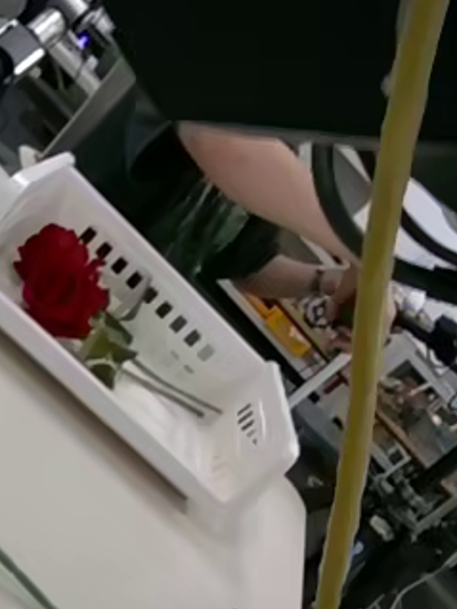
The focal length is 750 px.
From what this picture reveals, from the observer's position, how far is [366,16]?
0.093 m

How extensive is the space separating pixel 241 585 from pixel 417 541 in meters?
0.570

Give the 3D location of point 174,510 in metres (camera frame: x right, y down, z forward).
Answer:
(-0.051, 0.198, 0.699)

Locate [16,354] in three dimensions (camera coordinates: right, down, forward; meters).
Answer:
(-0.195, 0.045, 0.678)

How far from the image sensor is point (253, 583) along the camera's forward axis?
28.43 inches

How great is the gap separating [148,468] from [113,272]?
0.276m

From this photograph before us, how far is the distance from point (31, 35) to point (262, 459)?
164.8 centimetres

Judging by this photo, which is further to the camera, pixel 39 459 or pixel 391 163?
pixel 39 459

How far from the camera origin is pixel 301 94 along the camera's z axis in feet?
0.336

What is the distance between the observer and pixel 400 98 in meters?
0.084

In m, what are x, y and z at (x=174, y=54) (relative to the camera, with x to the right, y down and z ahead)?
(-0.008, -0.034, 0.110)

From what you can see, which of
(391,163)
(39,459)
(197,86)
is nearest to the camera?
(391,163)

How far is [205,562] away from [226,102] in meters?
0.623

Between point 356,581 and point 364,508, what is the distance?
0.123 meters

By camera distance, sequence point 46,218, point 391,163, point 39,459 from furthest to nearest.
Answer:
1. point 46,218
2. point 39,459
3. point 391,163

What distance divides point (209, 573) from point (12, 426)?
0.761 feet

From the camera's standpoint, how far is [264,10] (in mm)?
99

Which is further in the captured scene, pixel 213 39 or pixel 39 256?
pixel 39 256

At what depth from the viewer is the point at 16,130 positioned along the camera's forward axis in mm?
3785

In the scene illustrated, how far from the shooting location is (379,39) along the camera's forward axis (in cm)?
9.3

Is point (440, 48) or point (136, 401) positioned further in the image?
point (136, 401)

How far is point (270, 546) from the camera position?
0.831m

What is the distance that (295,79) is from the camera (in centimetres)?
10.2
